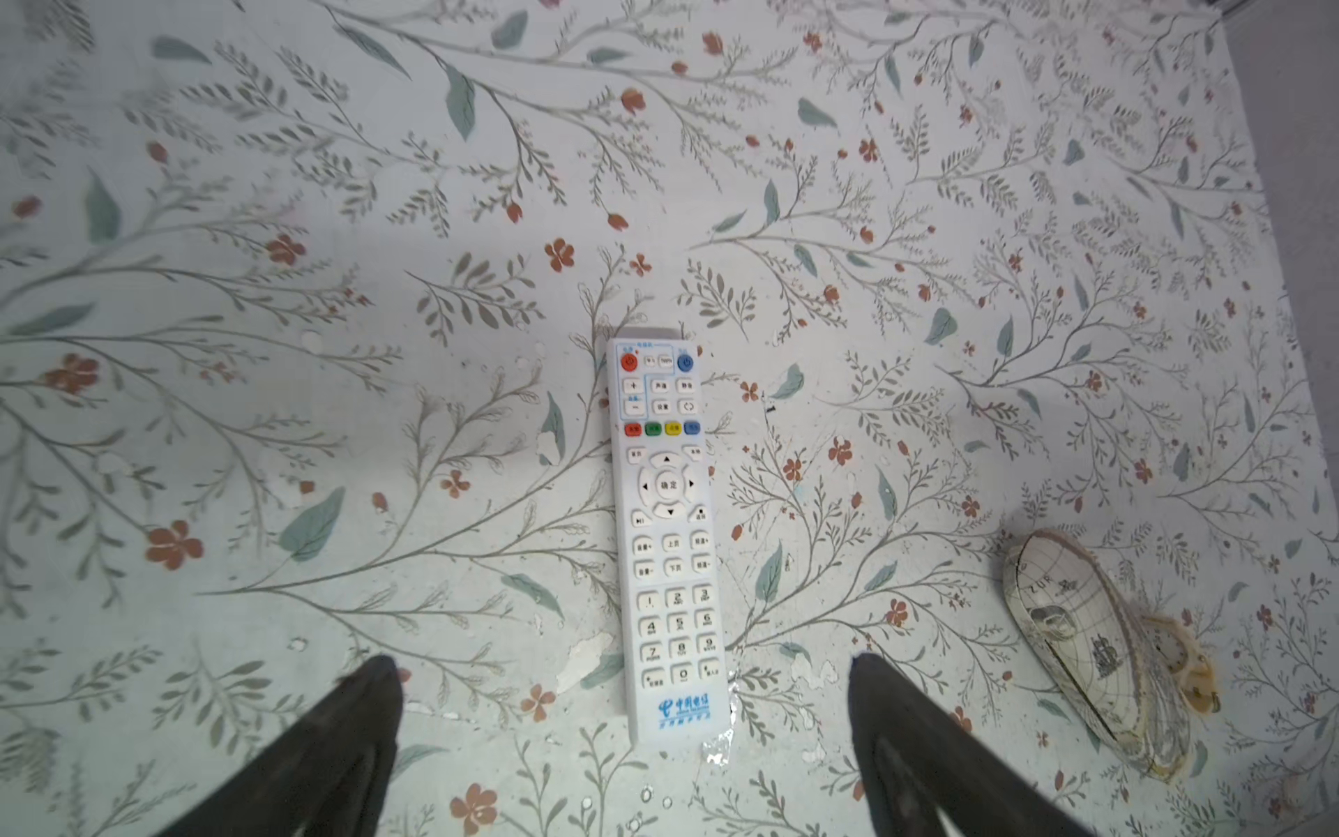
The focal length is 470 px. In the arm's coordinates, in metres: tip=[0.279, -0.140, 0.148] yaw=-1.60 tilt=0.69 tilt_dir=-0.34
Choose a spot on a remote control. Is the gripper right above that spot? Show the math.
Remote control: at (662, 489)
Spot straight below the gripper: (551, 581)
Gap right in the picture ≈ 0.052 m
Gap up in the picture ≈ 0.042 m
Picture right, in the arm's axes = (cos(yaw), sin(yaw)) = (cos(-1.60), sin(-1.60)) = (-0.029, -1.000)
Picture up, in the arm's axes = (-sin(yaw), cos(yaw)) = (1.000, -0.029)
Move = gap right × picture right + gap up × picture up = 0.052 × (-0.029, -1.000) + 0.042 × (1.000, -0.029) = (0.040, -0.053) m
Target = tip + move = (0.279, -0.140) + (0.040, -0.053) = (0.319, -0.193) m
Length of the move = √(0.040² + (-0.053)²) = 0.066 m
Lined up (within 0.02 m)? 0.066 ≥ 0.02, so no
